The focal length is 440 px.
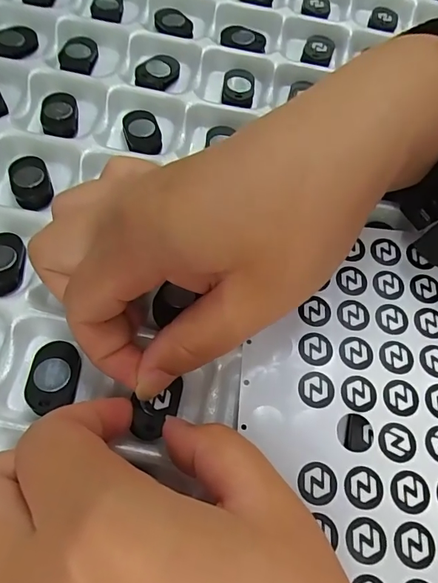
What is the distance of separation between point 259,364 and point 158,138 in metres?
0.13

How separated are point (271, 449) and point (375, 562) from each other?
49 millimetres

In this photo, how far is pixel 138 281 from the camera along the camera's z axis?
137 millimetres

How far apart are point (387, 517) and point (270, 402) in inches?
2.17

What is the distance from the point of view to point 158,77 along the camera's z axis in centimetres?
24.5

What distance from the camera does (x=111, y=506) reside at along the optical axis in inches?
3.80

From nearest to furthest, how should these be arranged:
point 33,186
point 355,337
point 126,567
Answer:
point 126,567
point 355,337
point 33,186

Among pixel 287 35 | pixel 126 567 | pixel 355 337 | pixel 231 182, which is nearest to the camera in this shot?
pixel 126 567

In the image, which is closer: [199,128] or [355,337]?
[355,337]

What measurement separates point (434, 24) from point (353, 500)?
0.18 metres

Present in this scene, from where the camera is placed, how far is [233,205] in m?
0.13

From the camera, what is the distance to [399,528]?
0.15 meters

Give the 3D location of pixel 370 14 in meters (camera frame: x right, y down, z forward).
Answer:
(0.103, -0.188, 0.298)

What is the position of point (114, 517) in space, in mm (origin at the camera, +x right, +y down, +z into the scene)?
(-23, 49, 95)

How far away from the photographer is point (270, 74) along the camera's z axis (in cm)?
25.5

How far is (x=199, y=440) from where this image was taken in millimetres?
141

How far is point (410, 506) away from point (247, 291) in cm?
9.7

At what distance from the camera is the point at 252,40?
264mm

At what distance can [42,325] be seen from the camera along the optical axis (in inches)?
7.13

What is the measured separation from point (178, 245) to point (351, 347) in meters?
0.09

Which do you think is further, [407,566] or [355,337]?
[355,337]

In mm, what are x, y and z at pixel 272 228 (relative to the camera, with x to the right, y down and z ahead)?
(16, -19, 130)

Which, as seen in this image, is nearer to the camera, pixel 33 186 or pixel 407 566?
pixel 407 566
